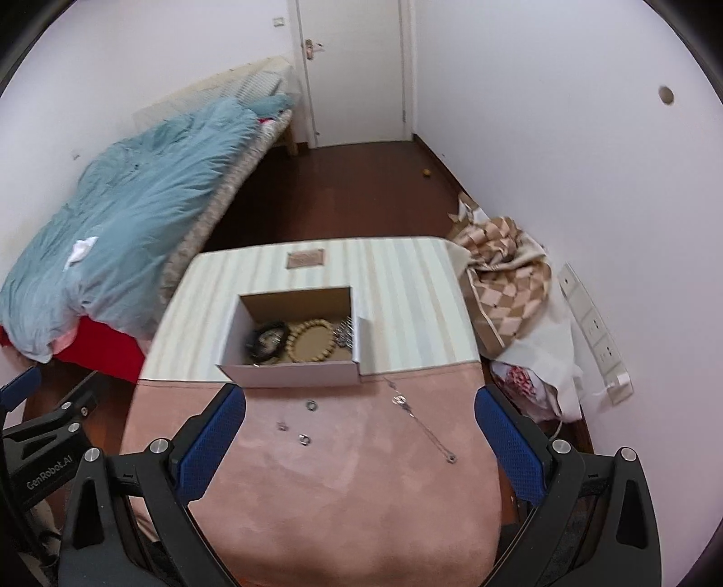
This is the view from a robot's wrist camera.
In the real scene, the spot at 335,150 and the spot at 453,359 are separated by 227.7 cm, point to point.
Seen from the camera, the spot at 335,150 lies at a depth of 212.3 cm.
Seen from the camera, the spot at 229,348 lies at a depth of 34.8 cm.
